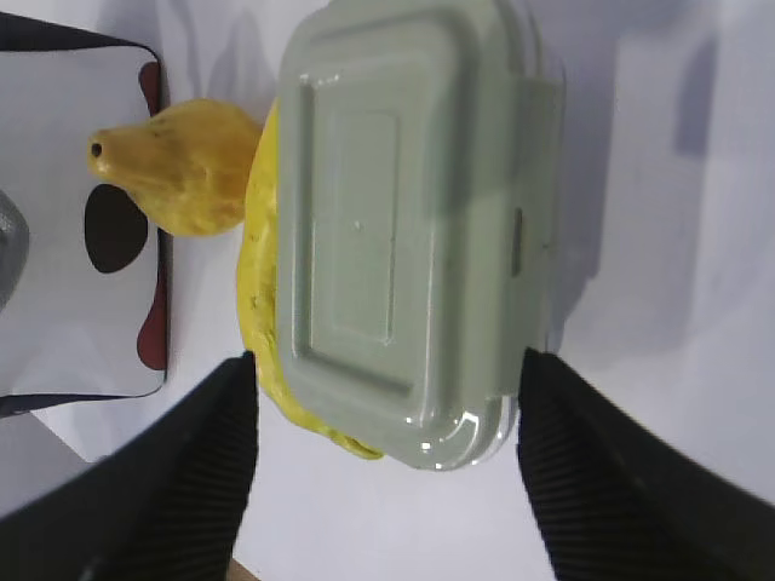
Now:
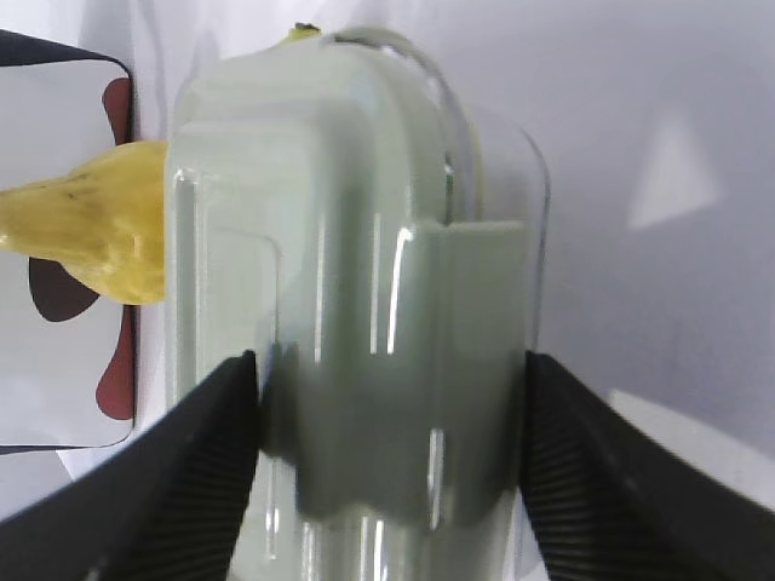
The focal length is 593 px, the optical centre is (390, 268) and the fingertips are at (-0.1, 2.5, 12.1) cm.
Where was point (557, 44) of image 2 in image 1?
out of view
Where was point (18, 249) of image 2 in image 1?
[117, 177]
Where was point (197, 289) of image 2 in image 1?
[316, 173]
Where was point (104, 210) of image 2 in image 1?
[183, 146]
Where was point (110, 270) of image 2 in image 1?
[185, 199]
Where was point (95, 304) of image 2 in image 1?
[138, 257]
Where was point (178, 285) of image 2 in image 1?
[299, 171]
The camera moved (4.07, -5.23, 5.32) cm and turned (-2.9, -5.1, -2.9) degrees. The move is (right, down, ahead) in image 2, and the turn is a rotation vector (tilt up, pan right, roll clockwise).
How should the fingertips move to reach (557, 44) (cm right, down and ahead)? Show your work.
Same point in image 1: out of view, so can't triangulate
Estimated depth ≈ 13.1 cm
Right of the camera = (x − centre x) × depth / focal length = (557 − 390) × 13.1 / 593 = 3.7 cm
Down from the camera = (y − centre y) × depth / focal length = (44 − 268) × 13.1 / 593 = -4.9 cm
From the fingertips = (right, down, depth) − fingertips = (3.7, -4.9, 13.1) − (-0.1, 2.5, 12.1) = (3.8, -7.4, 1.0) cm
Would closing now pinch that exact spot? no
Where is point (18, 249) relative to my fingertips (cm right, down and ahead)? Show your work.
Same point in image 1: (117, 177)
Lens distortion: small
Without the rotation = (117, 177) rotated by (2.9, 5.1, 2.9) degrees = (182, 138)
Disparity in x = 182 − 18 = 164 px
Pixels from centre = 182 − 390 = -208 px
Depth = (focal length × move right − pixels from centre × move ahead) / disparity = (593 × 4.07 − (-208) × 5.32) / 164 = (2413.51 − (-1106.56)) / 164 = 3520.07 / 164 = 21.5 cm
Right of the camera ≈ -13.3 cm
Down from the camera ≈ -0.7 cm
From the fingertips = (right, down, depth) − fingertips = (-13.3, -0.7, 21.5) − (-0.1, 2.5, 12.1) = (-13.2, -3.2, 9.4) cm
Would closing now pinch that exact spot? no
